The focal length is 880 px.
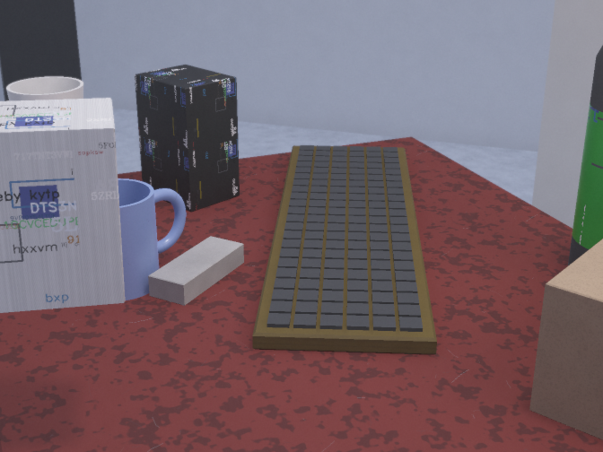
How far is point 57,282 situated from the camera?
48.0 cm

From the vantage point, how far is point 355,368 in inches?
23.93

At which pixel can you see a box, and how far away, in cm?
(189,134), 83.8 cm

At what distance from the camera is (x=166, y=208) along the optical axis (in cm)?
87.7

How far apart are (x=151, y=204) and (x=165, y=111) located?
185 mm

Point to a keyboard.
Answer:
[346,257]

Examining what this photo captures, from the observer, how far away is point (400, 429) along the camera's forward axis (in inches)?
21.42

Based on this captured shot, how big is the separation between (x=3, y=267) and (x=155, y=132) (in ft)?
1.371

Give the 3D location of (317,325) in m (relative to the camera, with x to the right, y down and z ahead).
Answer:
(0.011, 0.072, 0.633)

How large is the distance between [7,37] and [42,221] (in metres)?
1.601

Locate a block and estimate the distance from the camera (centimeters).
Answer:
(196, 270), 70.5 centimeters

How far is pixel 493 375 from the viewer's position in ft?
1.968

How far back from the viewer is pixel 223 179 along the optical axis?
2.908 feet

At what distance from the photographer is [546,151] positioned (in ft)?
3.886

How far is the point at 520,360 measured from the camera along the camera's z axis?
618 mm

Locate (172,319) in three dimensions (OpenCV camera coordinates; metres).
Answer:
(-0.098, 0.071, 0.670)
